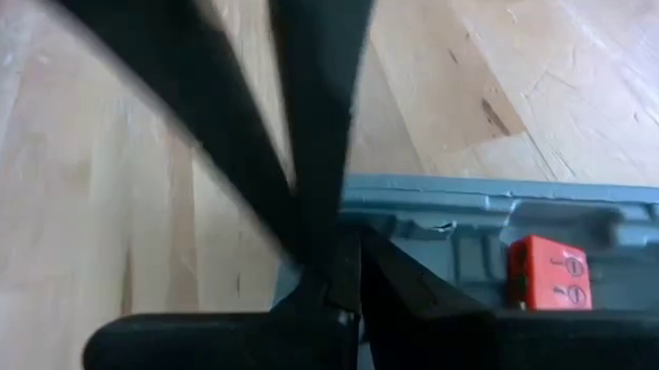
[request] depth of the surface at [309, 90]
Reply in plain English.
[reply] The z-distance from the camera to the surface at [309, 90] is 65 millimeters.
[request] Given the surface at [497, 213] and the surface at [595, 35], return the one farther from the camera. Reply in plain English.
[reply] Out of the surface at [497, 213] and the surface at [595, 35], the one further from the camera is the surface at [595, 35].
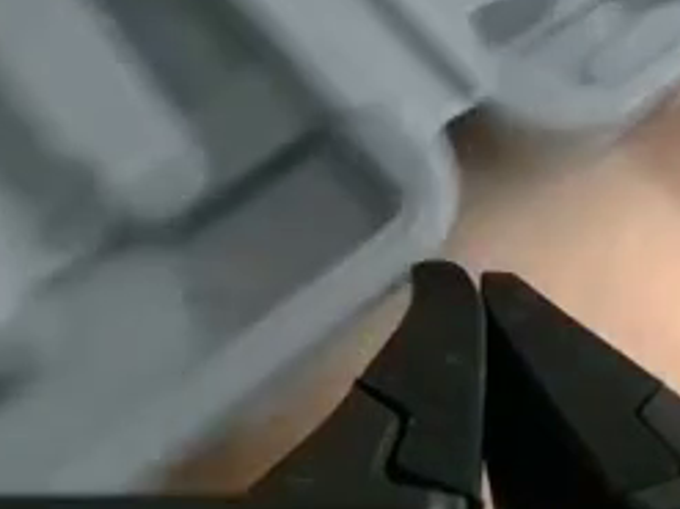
[request] depth of the surface at [637, 474]
Reply in plain English.
[reply] The z-distance from the camera to the surface at [637, 474] is 61 millimeters.
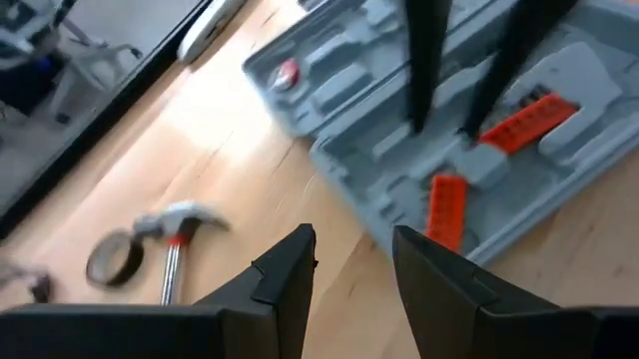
[request] depth of the surface at [436, 321]
Reply in plain English.
[reply] The z-distance from the camera to the surface at [436, 321] is 73 millimeters.
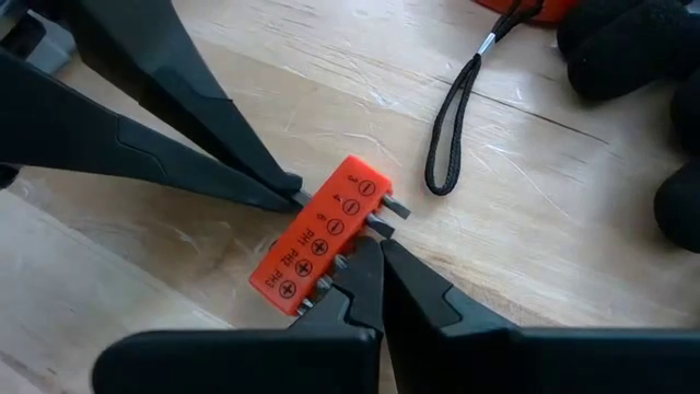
[request] depth of the surface at [496, 94]
Reply in plain English.
[reply] The z-distance from the camera to the surface at [496, 94] is 124 millimeters.
